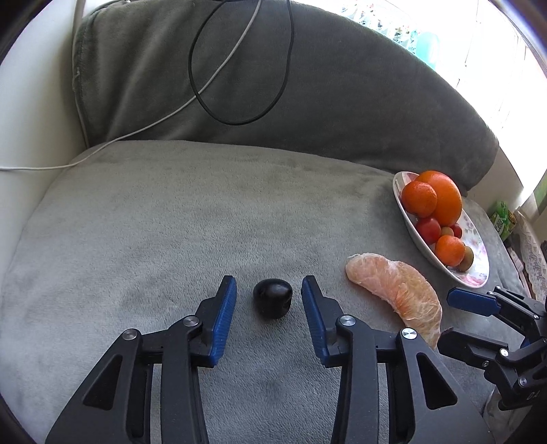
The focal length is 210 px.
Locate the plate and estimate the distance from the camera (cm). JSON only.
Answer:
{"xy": [414, 236], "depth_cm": 16.4}

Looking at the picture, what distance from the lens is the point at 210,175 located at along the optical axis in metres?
0.19

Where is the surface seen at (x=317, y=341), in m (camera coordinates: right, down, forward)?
(0.020, 0.047, 0.076)

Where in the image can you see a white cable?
(152, 125)

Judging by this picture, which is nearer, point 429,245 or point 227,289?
point 227,289

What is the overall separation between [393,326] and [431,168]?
0.35m

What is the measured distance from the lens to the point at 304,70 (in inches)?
7.36

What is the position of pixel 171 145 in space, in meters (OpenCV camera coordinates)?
(-0.112, -0.093, 0.209)

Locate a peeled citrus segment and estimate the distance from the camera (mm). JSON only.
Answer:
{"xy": [397, 290], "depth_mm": 128}

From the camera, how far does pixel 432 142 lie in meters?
0.27

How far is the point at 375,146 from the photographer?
277 mm

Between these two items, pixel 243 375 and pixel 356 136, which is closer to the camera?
pixel 243 375

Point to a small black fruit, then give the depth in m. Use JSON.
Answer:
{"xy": [272, 298], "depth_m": 0.113}

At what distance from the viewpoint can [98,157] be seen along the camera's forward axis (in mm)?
176

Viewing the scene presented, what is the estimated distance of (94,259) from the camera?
0.366 ft

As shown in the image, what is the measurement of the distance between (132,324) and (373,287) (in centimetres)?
16.1

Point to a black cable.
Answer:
[239,68]

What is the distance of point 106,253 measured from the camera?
0.12m

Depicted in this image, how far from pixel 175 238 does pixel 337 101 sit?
239 mm

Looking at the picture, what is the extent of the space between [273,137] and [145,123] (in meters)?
0.17

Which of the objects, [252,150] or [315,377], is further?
[252,150]

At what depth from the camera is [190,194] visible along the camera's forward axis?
6.65 inches

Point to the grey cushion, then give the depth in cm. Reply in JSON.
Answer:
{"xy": [171, 222], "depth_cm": 14.7}
